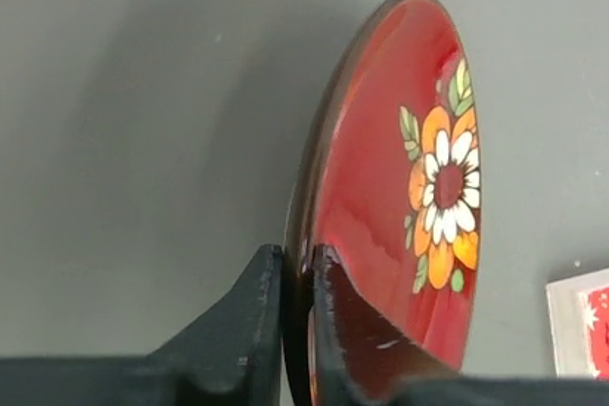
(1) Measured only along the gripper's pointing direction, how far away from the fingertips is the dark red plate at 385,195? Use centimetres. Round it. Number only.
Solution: 3
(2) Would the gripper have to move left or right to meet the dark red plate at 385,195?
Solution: right
